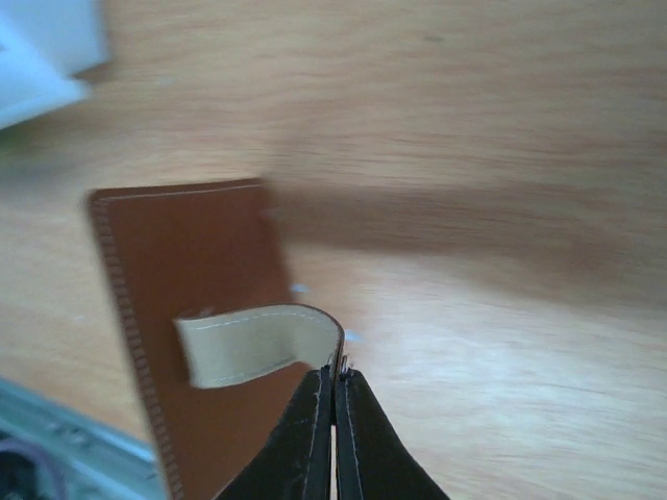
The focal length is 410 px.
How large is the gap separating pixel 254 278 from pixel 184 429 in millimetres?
59

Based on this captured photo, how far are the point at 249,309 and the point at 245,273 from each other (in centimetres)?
3.6

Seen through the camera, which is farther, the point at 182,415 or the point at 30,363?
the point at 30,363

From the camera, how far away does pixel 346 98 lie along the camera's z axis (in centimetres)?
15.8

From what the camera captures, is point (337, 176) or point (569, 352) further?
point (337, 176)

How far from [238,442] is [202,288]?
0.177 feet

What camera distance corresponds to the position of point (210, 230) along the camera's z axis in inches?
5.65

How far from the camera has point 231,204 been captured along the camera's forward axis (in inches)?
6.19

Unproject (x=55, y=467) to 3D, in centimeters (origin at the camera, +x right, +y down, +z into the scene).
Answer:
(-18.9, 15.2, 27.9)

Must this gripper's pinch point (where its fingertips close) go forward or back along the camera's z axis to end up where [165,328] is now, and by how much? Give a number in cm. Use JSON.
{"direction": "forward", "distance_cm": 2.6}

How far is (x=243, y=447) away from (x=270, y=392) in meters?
0.022

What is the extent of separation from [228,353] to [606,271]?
12.2 cm

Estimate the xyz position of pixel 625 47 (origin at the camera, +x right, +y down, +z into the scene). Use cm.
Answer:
(8.7, -5.9, 12.0)

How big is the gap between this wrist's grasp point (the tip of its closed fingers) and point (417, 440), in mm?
90

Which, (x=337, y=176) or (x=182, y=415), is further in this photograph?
(x=337, y=176)

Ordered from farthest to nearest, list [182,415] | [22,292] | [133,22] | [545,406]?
[22,292] → [133,22] → [545,406] → [182,415]

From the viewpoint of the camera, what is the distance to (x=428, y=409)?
0.162 meters

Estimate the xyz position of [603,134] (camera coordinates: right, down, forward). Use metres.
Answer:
(0.084, -0.035, 0.125)

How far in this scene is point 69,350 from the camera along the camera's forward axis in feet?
0.841

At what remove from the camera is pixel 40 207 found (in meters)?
0.248

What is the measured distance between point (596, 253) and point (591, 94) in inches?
1.96

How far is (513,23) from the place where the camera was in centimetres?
13.1

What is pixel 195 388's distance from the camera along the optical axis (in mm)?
127

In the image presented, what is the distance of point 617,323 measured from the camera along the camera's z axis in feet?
0.428

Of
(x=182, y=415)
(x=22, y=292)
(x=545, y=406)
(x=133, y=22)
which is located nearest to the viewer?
(x=182, y=415)

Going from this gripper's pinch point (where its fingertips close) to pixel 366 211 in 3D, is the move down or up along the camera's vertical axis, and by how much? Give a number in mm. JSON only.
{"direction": "up", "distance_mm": 48}

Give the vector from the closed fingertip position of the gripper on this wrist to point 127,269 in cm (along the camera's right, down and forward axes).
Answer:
(-5.7, -2.8, 1.8)
